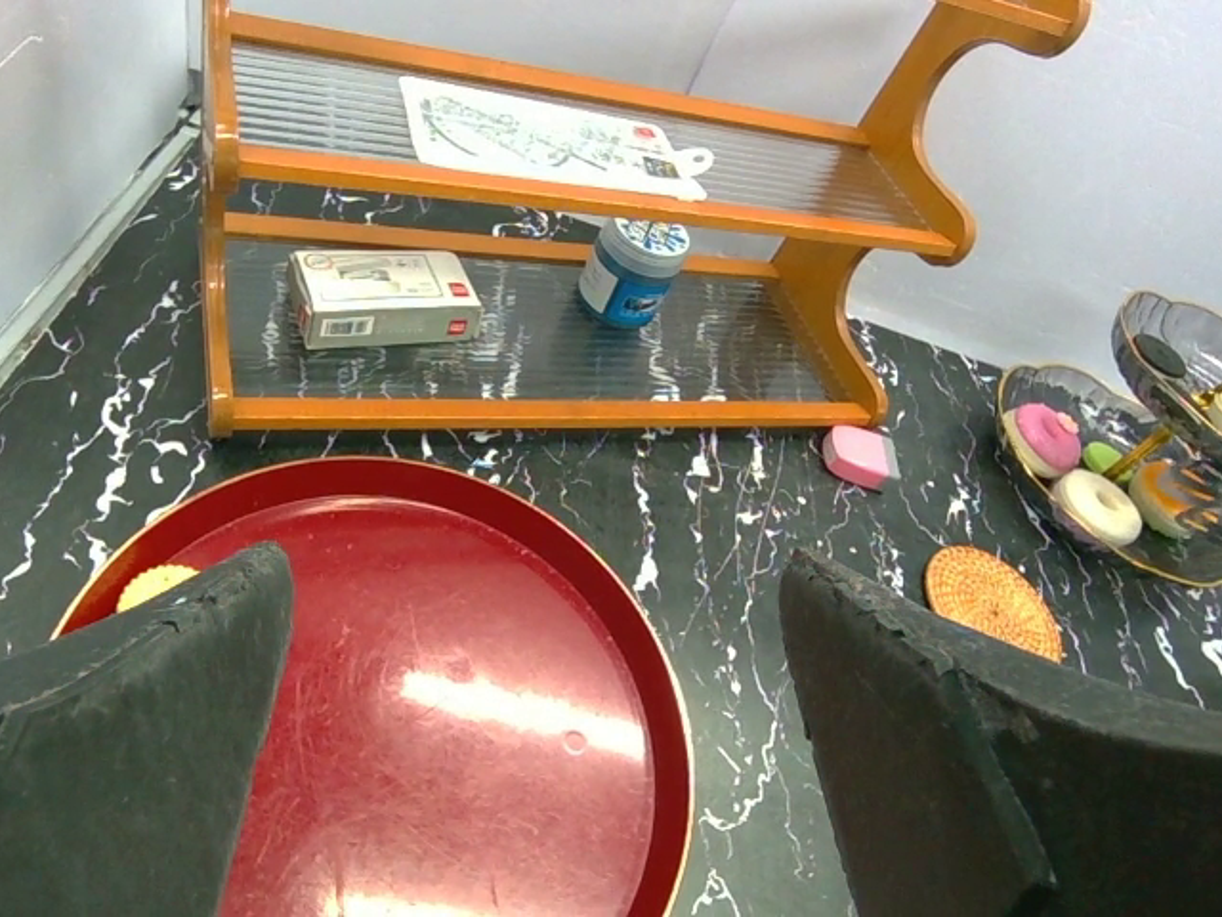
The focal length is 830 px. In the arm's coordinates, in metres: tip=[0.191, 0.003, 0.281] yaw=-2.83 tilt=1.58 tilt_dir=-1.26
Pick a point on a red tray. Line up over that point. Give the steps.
Red tray: pixel (474, 774)
Where the gripper would land: (337, 904)
Error right in the picture: about 0.055 m
Error up in the picture: about 0.061 m
Picture right, in the arm's axes = (cos(yaw), sin(yaw)) = (cos(-2.83), sin(-2.83)) = (-0.952, -0.307)
Picture up, in the arm's axes = (-sin(yaw), cos(yaw)) = (0.307, -0.952)
Move = error right * picture right + error up * picture up = 0.055 * (-0.952, -0.307) + 0.061 * (0.307, -0.952) = (-0.034, -0.075) m
Goal = tip + move = (0.191, 0.003) + (-0.034, -0.075) = (0.157, -0.072) m
Length of the move = sqrt((-0.034)^2 + (-0.075)^2) = 0.082 m
Lined up to begin with (within 0.02 m)? 0.082 >= 0.02, so no
